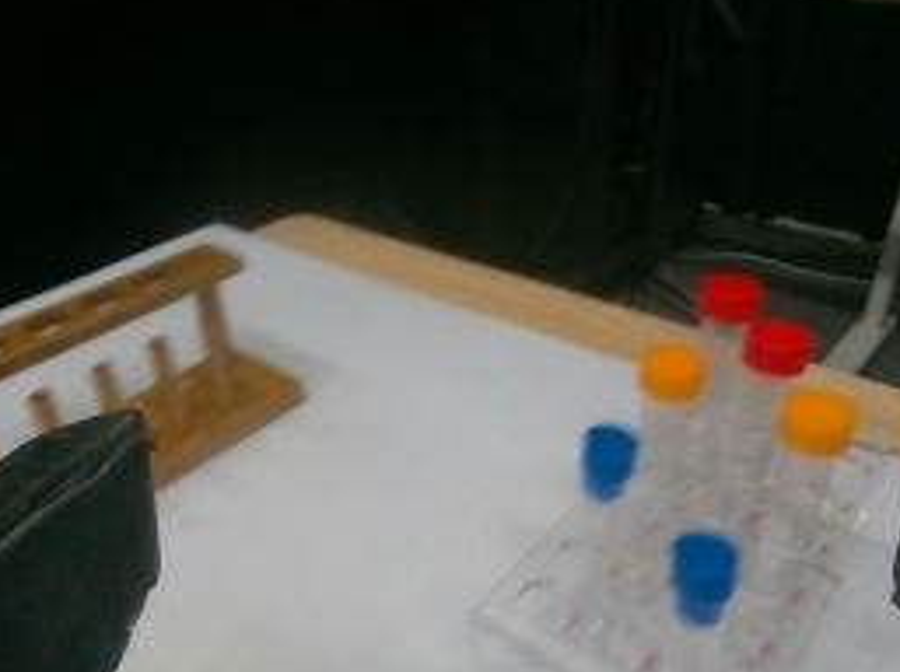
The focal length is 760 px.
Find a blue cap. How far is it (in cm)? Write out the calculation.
Position in the image: (702, 551)
Endpoints: (705, 533), (705, 624)
Span in the image = 624 - 533 = 91 px
Real span: about 2.2 cm
Distance from the camera = focal length * real span / span in the image = 760 * 2.2 / 91 = 18.4 cm
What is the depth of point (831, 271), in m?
1.919
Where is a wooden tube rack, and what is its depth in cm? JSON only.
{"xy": [208, 404], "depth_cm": 42.6}
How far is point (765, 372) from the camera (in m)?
0.247
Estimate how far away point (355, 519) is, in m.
0.367
